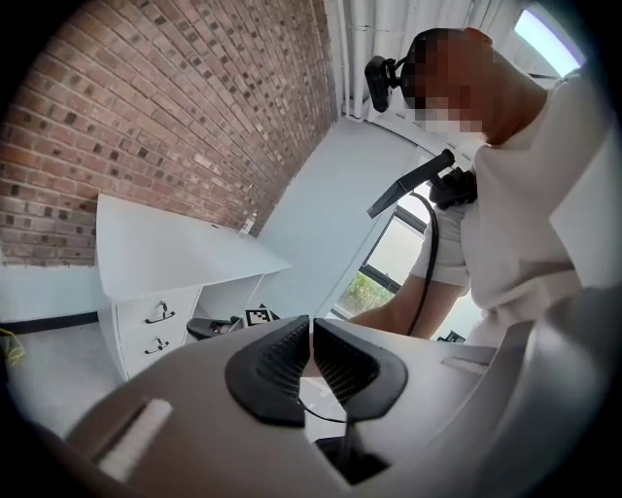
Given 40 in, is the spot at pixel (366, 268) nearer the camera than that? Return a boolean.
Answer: false
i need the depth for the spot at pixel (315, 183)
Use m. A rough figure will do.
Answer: 1.66 m
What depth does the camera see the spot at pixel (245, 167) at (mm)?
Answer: 997 mm
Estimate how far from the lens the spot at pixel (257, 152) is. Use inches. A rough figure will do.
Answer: 39 in
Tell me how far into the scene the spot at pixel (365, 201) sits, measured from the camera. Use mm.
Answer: 1548 mm
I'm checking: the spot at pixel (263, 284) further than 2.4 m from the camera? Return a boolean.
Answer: false
